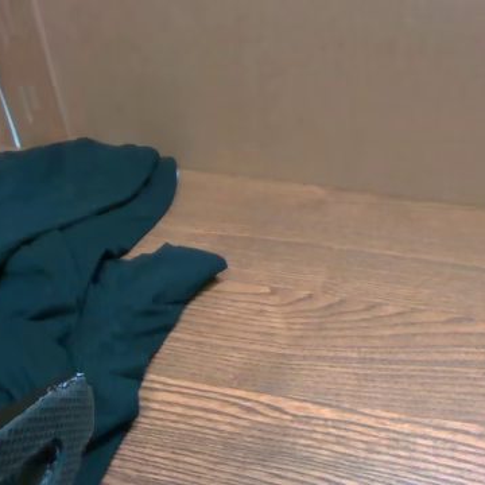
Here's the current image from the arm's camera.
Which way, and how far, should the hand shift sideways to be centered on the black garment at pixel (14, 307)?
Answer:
left: 0.214 meters
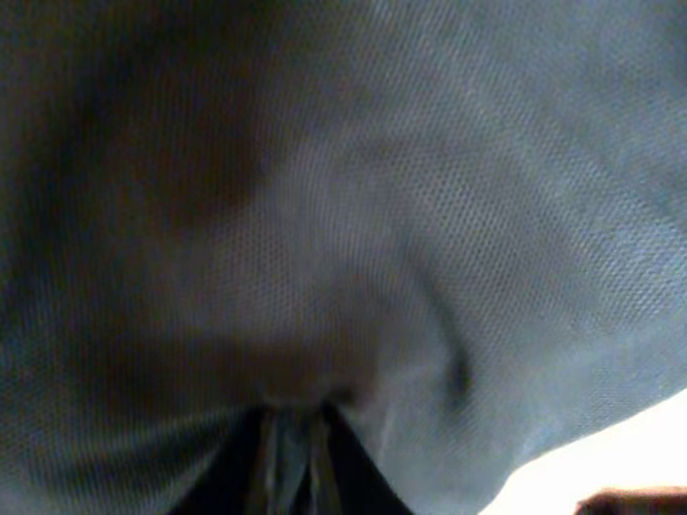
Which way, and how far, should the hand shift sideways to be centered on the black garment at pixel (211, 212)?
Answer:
left: 0.013 meters
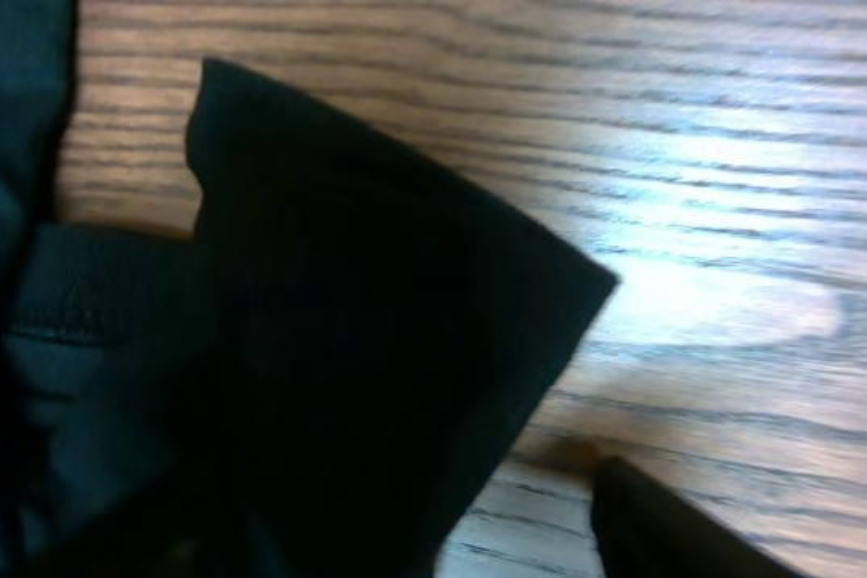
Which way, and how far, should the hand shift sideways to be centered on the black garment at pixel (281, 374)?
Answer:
left: 0.024 meters
